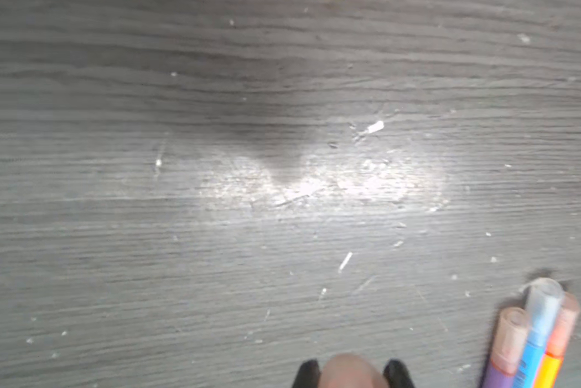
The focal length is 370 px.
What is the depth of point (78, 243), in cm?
12.2
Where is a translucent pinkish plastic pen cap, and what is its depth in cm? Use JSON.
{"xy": [514, 323], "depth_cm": 19.7}
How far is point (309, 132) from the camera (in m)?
0.126
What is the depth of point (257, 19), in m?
0.107
